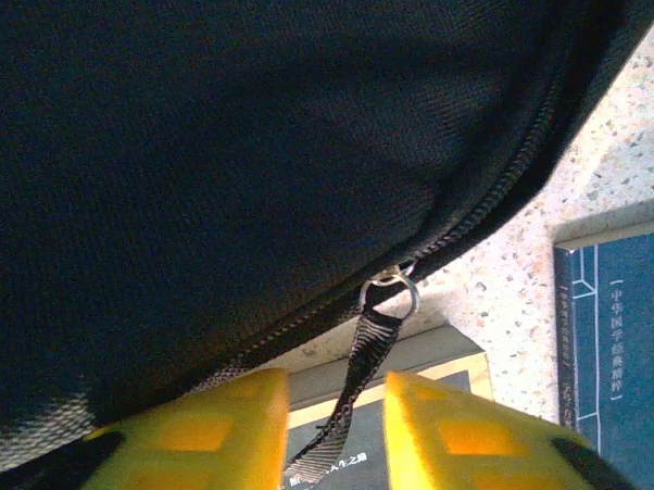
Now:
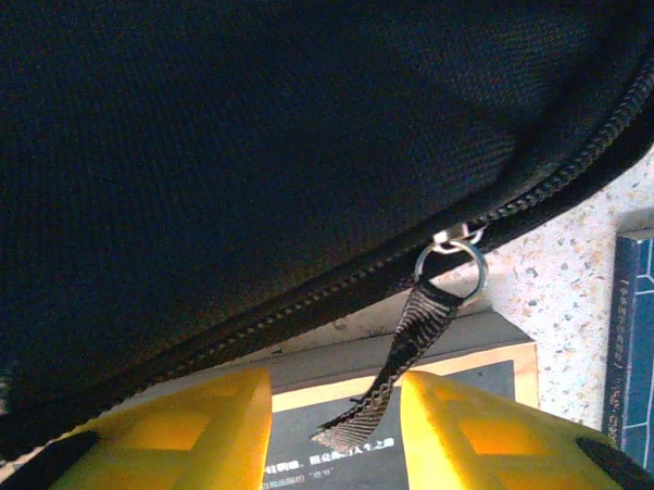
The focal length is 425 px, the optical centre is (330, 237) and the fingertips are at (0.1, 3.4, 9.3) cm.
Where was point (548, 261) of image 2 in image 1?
[494, 275]
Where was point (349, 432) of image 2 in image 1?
[316, 459]
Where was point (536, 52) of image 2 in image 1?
[450, 110]
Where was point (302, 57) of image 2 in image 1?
[248, 137]
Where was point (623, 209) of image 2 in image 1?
[556, 222]
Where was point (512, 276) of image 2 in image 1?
[463, 291]
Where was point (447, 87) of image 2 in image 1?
[376, 154]
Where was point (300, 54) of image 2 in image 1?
[245, 135]
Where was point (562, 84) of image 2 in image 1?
[471, 139]
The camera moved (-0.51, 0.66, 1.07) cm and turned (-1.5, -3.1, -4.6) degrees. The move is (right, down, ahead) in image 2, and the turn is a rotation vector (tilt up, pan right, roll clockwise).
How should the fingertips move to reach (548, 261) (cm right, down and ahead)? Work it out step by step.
In image 1: (494, 275)
Lens distortion: small
With the camera's turn undone = (494, 275) rotated by (1.5, 3.1, 4.6) degrees = (517, 279)
Parallax in x = 517 - 548 = -31 px
Pixels from centre = 517 - 330 = 187 px
Depth = (focal length * move right - pixels from centre * move ahead) / parallax = (425 * (-0.51) - 187 * 1.07) / (-31) = (-216.75 - 200.09) / (-31) = -416.84 / (-31) = 13.4 cm
Right of the camera = (x - centre x) * depth / focal length = (548 - 330) * 13.4 / 425 = 6.9 cm
Down from the camera = (y - centre y) * depth / focal length = (261 - 237) * 13.4 / 425 = 0.8 cm
From the fingertips = (right, down, depth) - fingertips = (6.9, 0.8, 13.4) - (0.1, 3.4, 9.3) = (6.8, -2.6, 4.1) cm
Would the fingertips close on that exact spot? no
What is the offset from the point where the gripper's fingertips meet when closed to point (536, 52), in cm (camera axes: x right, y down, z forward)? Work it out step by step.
In image 1: (450, 110)
Lens distortion: small
With the camera's turn undone = (450, 110) rotated by (1.5, 3.1, 4.6) degrees = (487, 107)
Parallax in y = 107 - 52 = 55 px
Pixels from centre = 107 - 237 = -130 px
Depth = (focal length * move down - pixels from centre * move ahead) / parallax = (425 * 0.66 - (-130) * 1.07) / 55 = (280.5 - (-139.1)) / 55 = 419.6 / 55 = 7.6 cm
Right of the camera = (x - centre x) * depth / focal length = (536 - 330) * 7.6 / 425 = 3.7 cm
Down from the camera = (y - centre y) * depth / focal length = (52 - 237) * 7.6 / 425 = -3.3 cm
From the fingertips = (right, down, depth) - fingertips = (3.7, -3.3, 7.6) - (0.1, 3.4, 9.3) = (3.6, -6.7, -1.7) cm
Would the fingertips close on that exact spot? no
